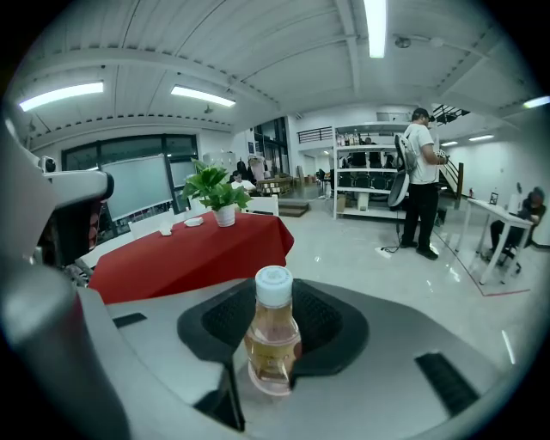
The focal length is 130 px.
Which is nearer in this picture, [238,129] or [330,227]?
[330,227]

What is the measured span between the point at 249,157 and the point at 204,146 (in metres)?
1.72

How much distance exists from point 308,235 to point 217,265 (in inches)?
71.39

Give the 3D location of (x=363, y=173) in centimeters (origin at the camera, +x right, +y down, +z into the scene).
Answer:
(173.5, -87.7, 219.8)

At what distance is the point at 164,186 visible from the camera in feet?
8.85

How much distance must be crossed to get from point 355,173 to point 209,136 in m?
4.00

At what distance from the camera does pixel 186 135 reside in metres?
2.96

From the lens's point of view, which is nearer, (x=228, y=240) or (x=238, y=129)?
(x=228, y=240)

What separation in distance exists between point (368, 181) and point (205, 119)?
4315 millimetres

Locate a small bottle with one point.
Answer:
[273,334]

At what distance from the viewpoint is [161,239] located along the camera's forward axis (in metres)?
0.49

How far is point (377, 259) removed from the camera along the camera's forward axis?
121.3 cm

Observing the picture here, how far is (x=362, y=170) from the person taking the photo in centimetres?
200.1

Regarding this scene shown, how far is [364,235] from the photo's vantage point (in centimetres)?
176.3

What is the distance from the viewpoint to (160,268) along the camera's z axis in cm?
29.0

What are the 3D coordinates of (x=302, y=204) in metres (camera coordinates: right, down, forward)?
(0.715, -0.324, 3.284)

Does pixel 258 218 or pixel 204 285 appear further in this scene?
pixel 258 218

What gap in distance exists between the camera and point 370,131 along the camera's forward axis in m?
1.94
